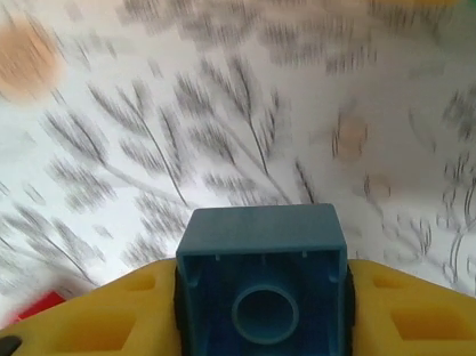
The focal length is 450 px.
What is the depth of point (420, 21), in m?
0.14
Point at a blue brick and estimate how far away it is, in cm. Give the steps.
Pixel: (261, 270)
Edge pixels: (185, 296), (345, 296)
Size in the image = 345 - 185 = 160 px
Physical size ≈ 2.9 cm
Distance = focal length × physical size / size in the image = 450 × 2.9 / 160 = 8.2 cm
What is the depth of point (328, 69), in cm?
14.4
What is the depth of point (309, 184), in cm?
14.6
